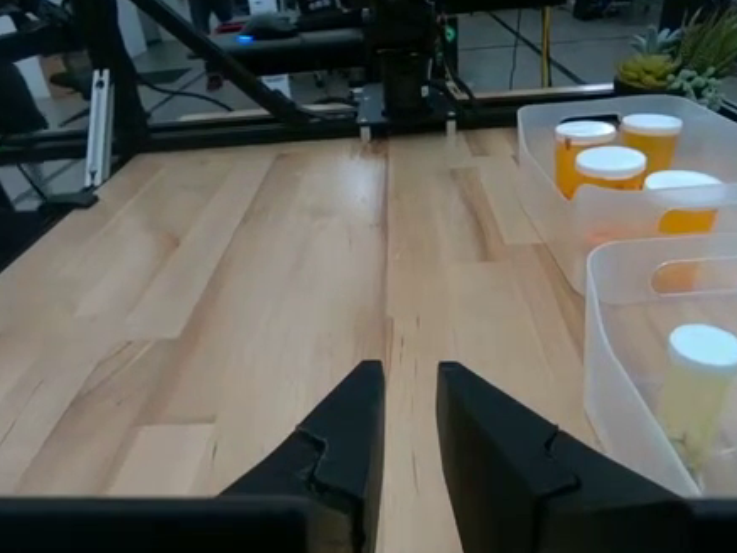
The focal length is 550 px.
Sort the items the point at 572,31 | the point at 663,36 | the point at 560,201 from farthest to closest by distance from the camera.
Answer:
the point at 572,31 → the point at 663,36 → the point at 560,201

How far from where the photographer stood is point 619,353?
317mm

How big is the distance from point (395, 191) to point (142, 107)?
1.244 ft

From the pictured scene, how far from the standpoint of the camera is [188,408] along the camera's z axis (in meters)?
0.300

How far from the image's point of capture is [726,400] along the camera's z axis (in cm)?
21.5

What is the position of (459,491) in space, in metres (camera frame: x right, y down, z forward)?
(0.015, 0.035, 0.088)

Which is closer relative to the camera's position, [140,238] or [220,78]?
[140,238]

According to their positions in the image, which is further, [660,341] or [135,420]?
[660,341]

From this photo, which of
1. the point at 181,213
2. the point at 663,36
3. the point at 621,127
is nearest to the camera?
the point at 621,127

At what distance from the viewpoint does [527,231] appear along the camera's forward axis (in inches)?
17.64

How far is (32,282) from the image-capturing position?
44.2cm

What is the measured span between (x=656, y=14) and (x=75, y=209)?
20.473ft

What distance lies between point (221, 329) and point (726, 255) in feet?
0.989

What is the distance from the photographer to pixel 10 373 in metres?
0.337

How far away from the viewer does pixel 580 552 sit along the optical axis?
51mm

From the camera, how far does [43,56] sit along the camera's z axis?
2.400ft

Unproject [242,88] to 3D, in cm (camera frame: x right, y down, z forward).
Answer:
(-15.6, -23.1, 67.6)

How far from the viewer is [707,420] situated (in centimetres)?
21.9

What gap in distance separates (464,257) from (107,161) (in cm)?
46.6

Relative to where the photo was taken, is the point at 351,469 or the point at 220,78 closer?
the point at 351,469

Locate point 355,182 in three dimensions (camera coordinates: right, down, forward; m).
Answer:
(-0.014, -0.096, 0.567)

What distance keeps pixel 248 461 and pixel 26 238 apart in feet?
1.272

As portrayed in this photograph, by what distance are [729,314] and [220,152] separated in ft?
1.872
